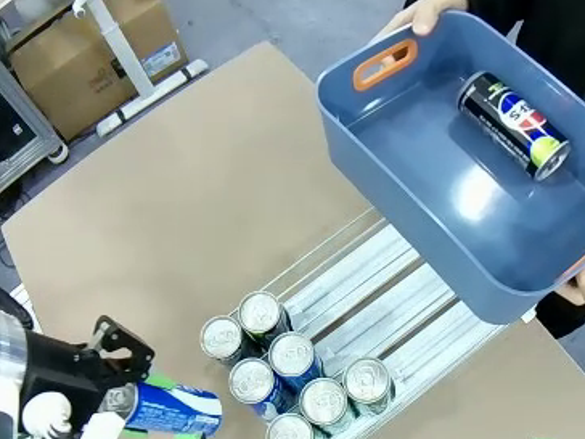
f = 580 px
[request] Give me the depth of the dispenser seen at (389, 303). (in centimetres)
[reply] Roughly 77.6cm
[request] Distance of the blue plastic bin seen at (470, 213) from the lens (centimetres)?
[reply] Roughly 54.5cm
[request] Where along the depth axis is the black can seen at (516, 126), counting from the camera (centimetres)?
[reply] Roughly 51.7cm
[request] What's the depth to point (89, 359) (centimetres)?
[reply] Roughly 45.6cm
[request] What's the depth of point (240, 381) in this frame (centimetres)?
[reply] Roughly 62.5cm
[request] Report the depth value at point (185, 73). (in centimetres)
[reply] Roughly 221.3cm
[request] Distance of point (343, 5) from the lens (centimetres)?
[reply] Roughly 226.5cm
[request] Farther one, point (449, 312) or point (572, 169)?
[reply] Point (449, 312)
